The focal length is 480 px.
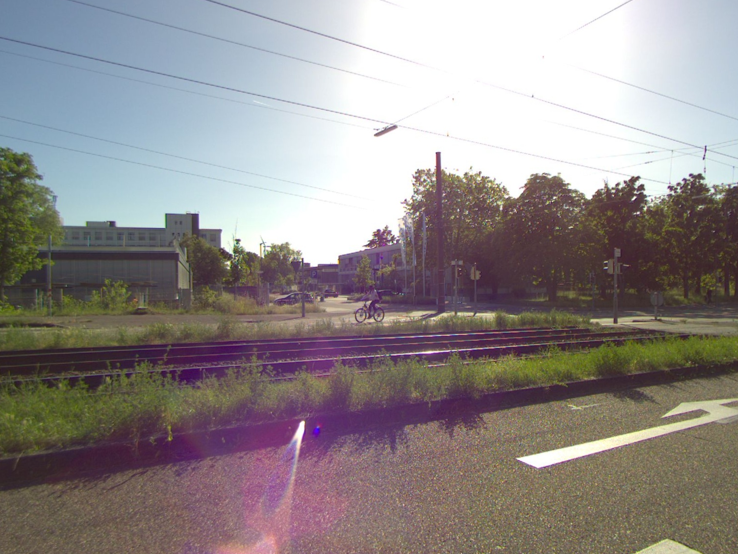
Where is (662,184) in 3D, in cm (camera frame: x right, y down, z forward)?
(3325, -1004, 5485)

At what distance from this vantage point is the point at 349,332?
13.9 m

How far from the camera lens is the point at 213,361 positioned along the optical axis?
28.7 feet

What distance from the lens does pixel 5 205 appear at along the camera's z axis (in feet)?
79.2

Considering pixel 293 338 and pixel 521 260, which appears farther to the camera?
pixel 521 260

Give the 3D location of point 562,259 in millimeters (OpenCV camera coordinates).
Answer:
(18151, -1581, 45454)

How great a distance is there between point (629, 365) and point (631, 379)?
55cm

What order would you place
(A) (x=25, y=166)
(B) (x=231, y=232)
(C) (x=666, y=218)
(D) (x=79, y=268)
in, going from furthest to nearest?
(C) (x=666, y=218), (D) (x=79, y=268), (B) (x=231, y=232), (A) (x=25, y=166)

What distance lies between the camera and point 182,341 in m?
11.5

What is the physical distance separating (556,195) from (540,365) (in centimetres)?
4411

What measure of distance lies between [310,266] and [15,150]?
18.6m

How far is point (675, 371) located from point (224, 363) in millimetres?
7728

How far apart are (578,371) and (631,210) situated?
155ft

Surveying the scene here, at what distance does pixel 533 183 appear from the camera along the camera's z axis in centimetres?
4772

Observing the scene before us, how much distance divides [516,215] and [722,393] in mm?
45594

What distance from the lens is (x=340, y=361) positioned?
9.32 m

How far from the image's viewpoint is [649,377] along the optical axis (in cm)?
782

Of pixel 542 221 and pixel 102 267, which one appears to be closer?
pixel 102 267

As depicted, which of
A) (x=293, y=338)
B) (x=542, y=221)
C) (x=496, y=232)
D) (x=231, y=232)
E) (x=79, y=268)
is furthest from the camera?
(x=496, y=232)

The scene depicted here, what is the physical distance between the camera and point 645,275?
55.7 meters

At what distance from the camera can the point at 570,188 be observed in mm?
49013

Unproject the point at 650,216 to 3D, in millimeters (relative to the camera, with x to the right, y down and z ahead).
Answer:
(27267, -5607, 46836)

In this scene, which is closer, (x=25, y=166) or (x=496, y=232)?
(x=25, y=166)
